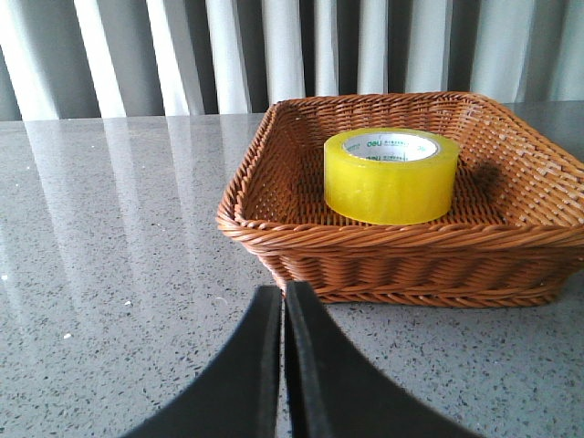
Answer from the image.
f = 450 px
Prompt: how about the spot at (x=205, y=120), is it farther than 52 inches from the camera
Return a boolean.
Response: false

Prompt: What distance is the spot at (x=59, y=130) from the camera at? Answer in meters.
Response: 0.711 meters

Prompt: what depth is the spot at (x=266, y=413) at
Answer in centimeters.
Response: 6.5 centimeters

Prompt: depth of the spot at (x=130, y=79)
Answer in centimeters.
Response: 76.3 centimeters

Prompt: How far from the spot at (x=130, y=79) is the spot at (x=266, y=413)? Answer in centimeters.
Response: 78.3 centimeters

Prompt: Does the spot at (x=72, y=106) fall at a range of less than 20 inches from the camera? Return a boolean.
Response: false

